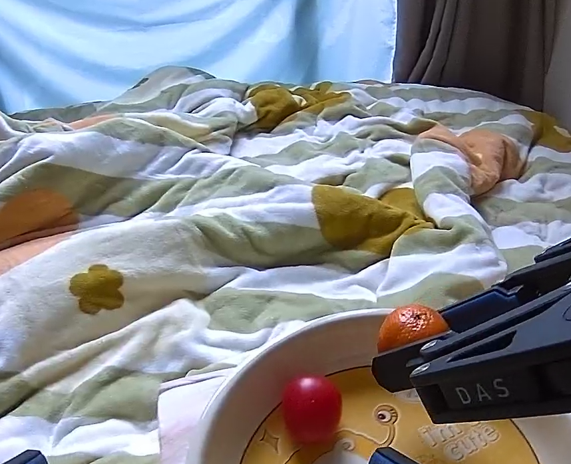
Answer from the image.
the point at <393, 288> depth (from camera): 554mm
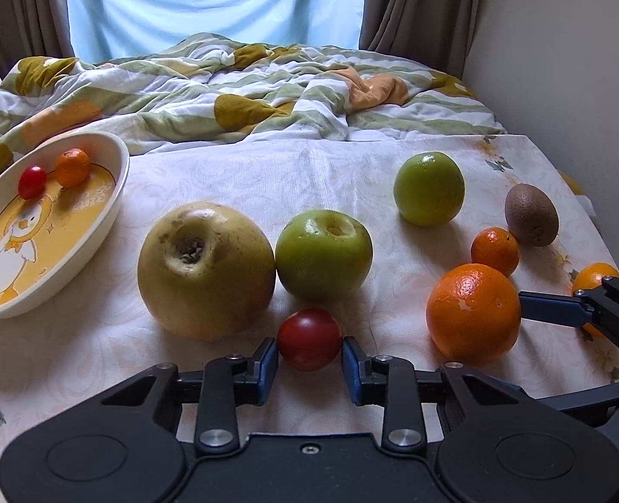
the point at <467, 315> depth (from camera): 138mm
